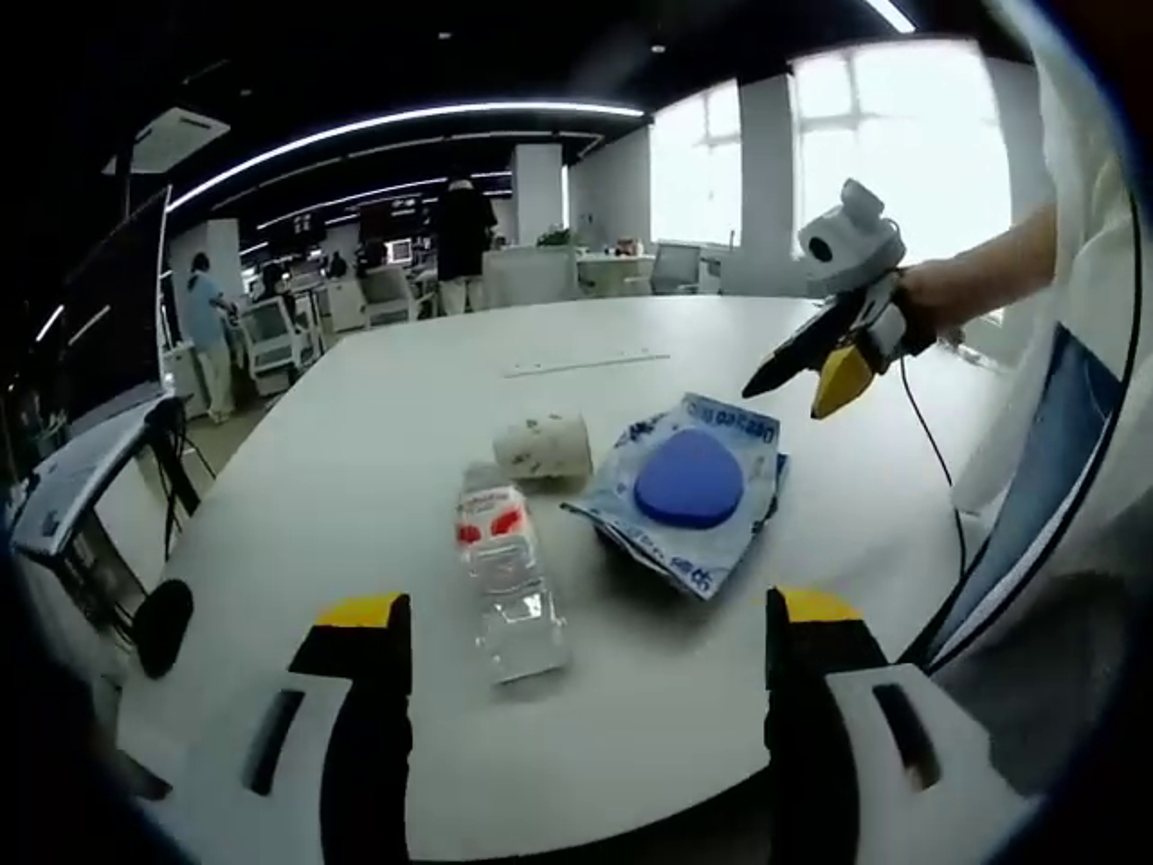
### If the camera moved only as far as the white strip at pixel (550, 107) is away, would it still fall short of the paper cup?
No

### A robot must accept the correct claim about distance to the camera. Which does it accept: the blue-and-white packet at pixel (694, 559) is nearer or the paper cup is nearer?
The blue-and-white packet is nearer

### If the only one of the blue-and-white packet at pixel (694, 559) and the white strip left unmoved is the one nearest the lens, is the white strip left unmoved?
No

